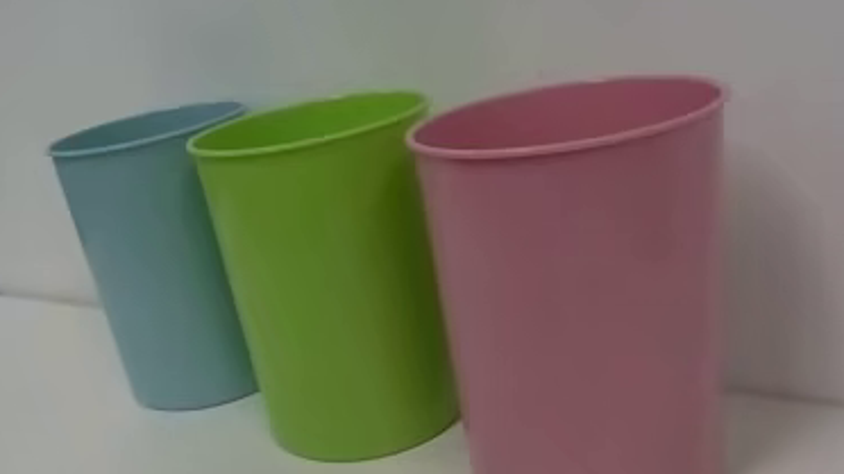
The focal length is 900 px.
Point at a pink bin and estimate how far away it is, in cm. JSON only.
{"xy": [577, 273], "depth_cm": 42.2}
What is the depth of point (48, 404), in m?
0.799
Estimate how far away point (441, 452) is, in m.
0.606
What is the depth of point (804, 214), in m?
0.533
